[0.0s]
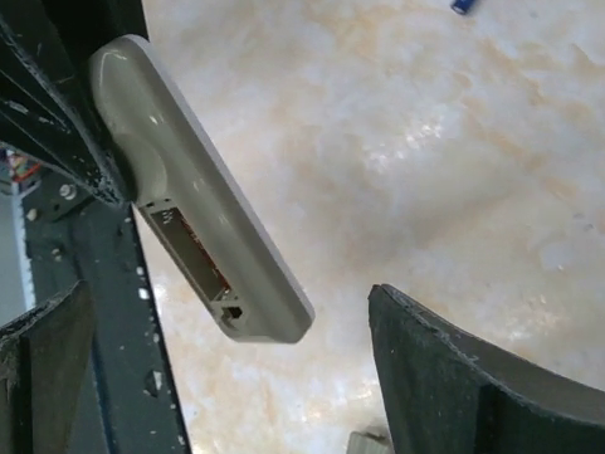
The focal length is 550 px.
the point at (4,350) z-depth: 91 millimetres
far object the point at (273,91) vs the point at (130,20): The point at (273,91)
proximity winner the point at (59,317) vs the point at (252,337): The point at (59,317)
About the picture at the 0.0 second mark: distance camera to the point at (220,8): 424 millimetres
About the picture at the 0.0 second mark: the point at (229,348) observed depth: 354 millimetres
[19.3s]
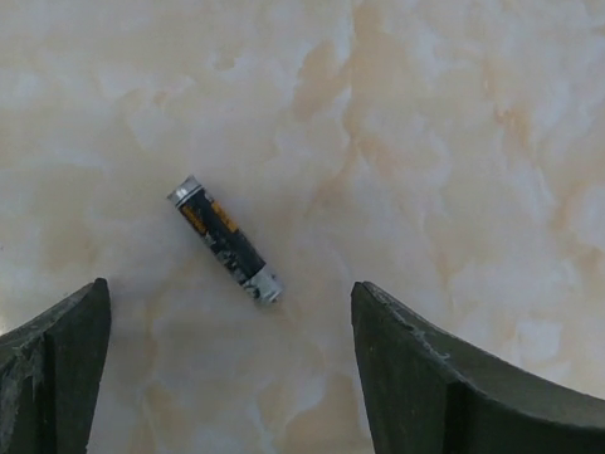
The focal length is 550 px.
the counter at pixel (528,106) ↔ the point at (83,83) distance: 152 millimetres
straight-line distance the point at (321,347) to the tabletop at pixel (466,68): 109 millimetres
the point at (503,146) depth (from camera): 196 millimetres
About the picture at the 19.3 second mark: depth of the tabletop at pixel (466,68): 196 millimetres
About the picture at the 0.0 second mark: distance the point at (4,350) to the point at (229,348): 269 millimetres
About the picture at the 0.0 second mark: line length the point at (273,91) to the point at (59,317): 292 millimetres
